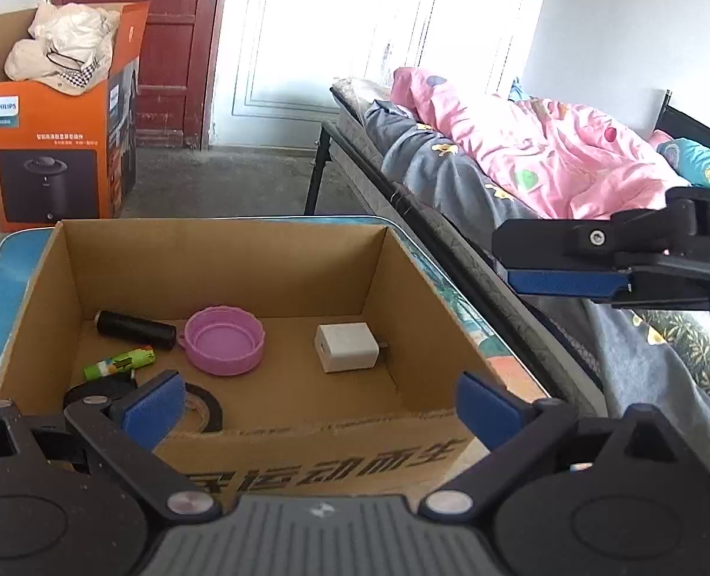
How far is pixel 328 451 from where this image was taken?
23.9cm

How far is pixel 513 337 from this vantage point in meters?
0.617

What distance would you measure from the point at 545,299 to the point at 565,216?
0.295 metres

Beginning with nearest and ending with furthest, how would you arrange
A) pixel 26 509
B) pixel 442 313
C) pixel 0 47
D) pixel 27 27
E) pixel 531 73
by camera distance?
pixel 26 509 → pixel 442 313 → pixel 0 47 → pixel 27 27 → pixel 531 73

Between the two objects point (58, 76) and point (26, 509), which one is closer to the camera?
point (26, 509)

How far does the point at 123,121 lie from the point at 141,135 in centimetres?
66.0

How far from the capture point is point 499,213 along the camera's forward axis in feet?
2.298

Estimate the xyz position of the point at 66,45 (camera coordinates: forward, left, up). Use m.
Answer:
(0.971, 0.862, 0.739)

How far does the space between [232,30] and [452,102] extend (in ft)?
4.307

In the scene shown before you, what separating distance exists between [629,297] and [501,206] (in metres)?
0.573

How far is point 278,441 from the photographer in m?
0.219

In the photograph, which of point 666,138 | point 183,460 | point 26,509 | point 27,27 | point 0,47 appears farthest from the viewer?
point 666,138

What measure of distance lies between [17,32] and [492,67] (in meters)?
2.367

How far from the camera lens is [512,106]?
3.734 ft

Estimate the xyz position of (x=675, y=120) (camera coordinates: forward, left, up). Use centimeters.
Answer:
(192.8, -190.5, 94.6)

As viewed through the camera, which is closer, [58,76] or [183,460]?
[183,460]

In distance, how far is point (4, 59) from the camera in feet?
2.900

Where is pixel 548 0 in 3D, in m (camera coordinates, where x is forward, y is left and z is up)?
(2.452, -1.447, 2.045)

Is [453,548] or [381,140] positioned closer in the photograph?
[453,548]

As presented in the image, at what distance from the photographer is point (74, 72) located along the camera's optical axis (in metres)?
0.936

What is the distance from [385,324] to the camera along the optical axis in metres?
0.437

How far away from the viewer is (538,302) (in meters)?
0.567

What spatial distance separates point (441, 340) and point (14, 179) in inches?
55.41
